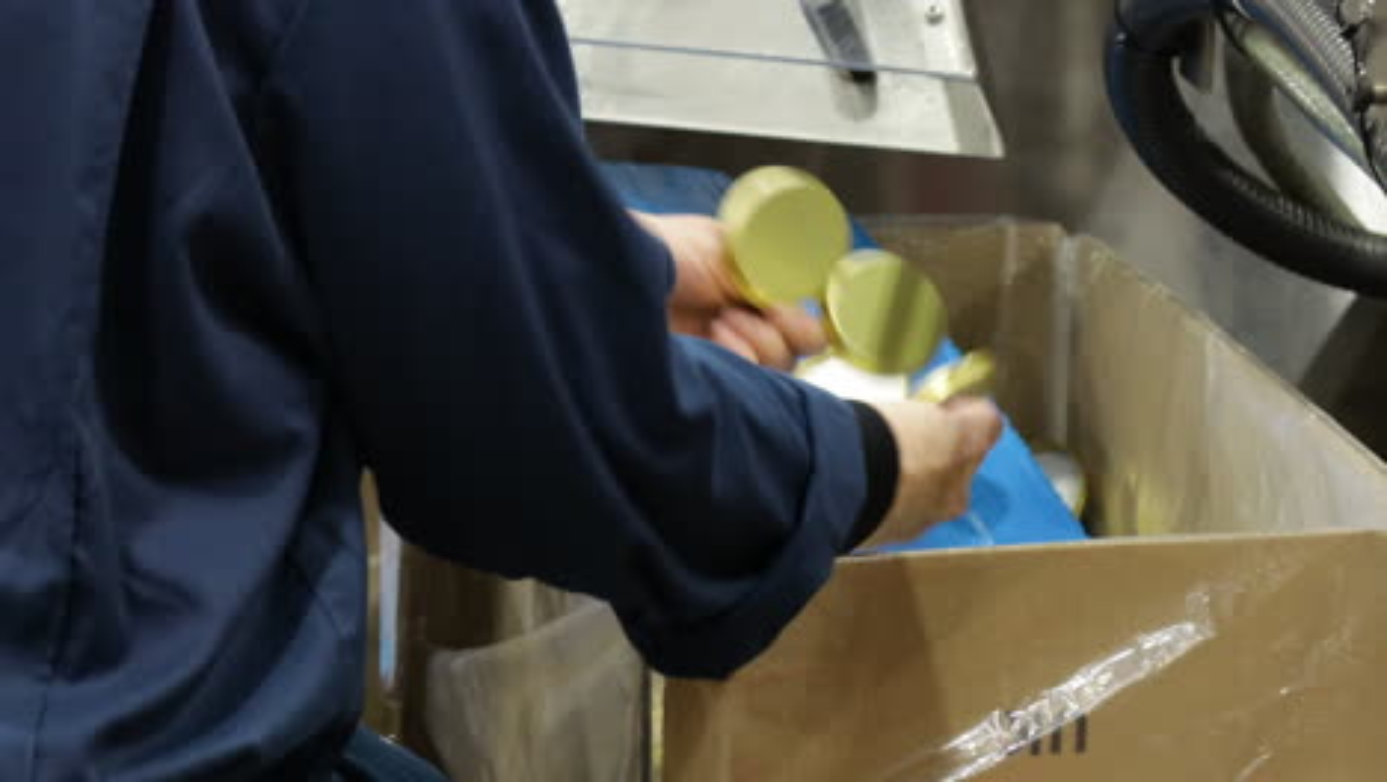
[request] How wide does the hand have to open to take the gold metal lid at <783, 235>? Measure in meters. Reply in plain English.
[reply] To fit around the gold metal lid at <783, 235>, the fingers should spread 0.070 meters.
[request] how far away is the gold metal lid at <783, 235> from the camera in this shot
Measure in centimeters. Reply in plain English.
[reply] The gold metal lid at <783, 235> lies at roughly 115.0 centimeters from the camera.
